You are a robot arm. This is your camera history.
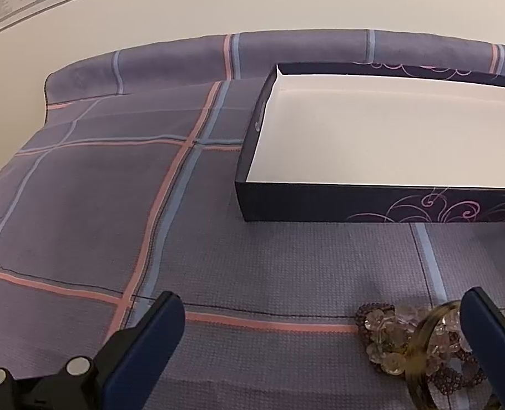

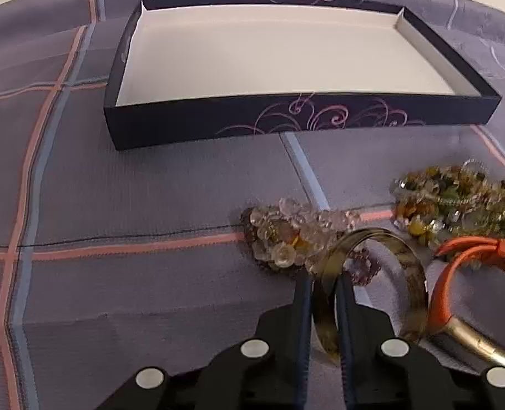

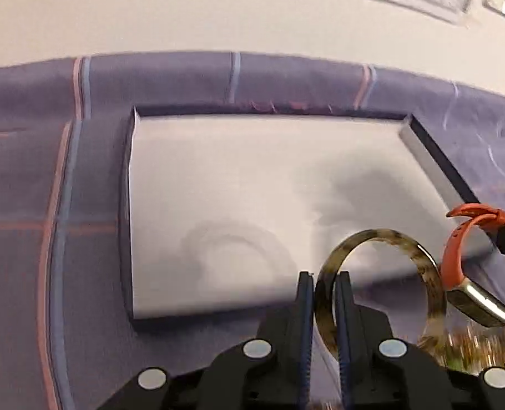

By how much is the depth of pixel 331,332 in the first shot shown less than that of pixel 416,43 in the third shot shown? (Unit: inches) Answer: 8.9
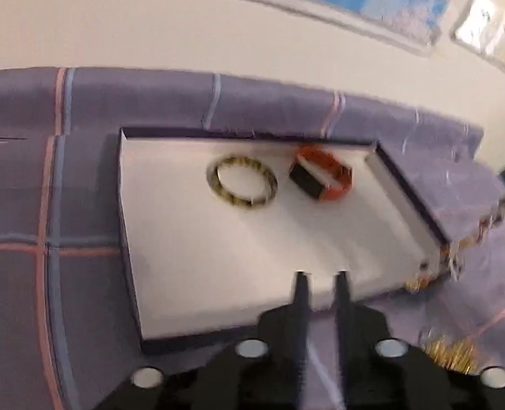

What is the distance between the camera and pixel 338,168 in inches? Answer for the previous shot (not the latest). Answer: 12.1
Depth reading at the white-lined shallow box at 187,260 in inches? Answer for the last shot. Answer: 9.6
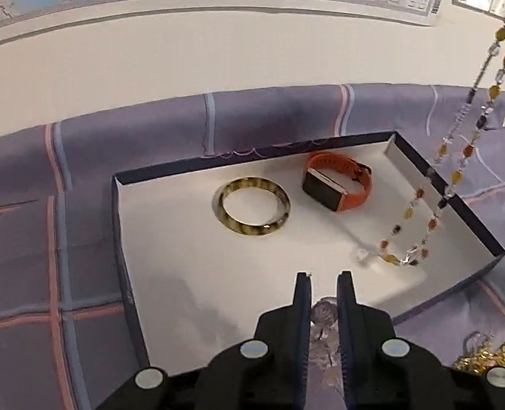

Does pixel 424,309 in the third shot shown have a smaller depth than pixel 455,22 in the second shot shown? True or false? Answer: True.
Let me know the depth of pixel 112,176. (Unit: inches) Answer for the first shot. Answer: 10.4
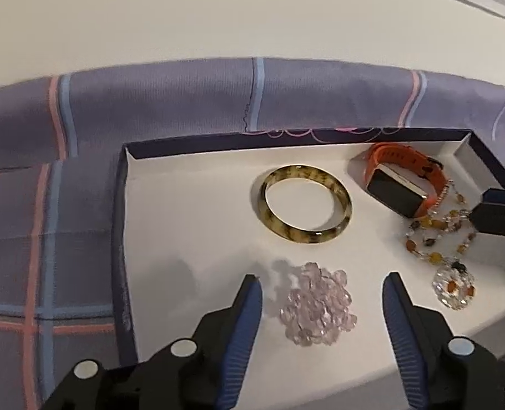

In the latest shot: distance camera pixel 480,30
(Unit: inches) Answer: 11.2
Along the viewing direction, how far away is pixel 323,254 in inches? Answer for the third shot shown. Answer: 9.6
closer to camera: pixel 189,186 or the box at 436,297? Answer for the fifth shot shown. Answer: box at 436,297
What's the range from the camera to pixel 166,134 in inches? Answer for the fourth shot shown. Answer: 11.8
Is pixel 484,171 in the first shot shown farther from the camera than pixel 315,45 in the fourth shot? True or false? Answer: False.
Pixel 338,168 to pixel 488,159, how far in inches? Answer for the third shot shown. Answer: 9.6
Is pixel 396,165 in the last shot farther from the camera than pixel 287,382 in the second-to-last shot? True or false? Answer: True.
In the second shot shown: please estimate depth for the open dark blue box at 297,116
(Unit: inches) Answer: 8.1
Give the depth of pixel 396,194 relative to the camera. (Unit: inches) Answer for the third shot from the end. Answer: 14.5
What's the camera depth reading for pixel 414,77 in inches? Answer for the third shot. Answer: 16.1
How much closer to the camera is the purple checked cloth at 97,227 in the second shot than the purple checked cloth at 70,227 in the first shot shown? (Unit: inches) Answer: 2.6
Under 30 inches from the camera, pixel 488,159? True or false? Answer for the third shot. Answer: True.
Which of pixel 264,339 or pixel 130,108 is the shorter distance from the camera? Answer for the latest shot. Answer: pixel 264,339
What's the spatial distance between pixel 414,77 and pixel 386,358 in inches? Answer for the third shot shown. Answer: 17.5
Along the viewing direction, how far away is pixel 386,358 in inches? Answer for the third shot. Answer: 2.7
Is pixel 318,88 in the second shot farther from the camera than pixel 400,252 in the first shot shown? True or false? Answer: True.
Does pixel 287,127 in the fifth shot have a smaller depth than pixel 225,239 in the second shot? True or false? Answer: False.
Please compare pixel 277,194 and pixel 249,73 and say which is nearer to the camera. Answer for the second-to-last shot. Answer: pixel 277,194
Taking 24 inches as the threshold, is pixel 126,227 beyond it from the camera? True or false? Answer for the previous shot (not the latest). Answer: False.
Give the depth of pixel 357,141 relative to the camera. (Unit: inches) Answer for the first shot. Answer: 10.2
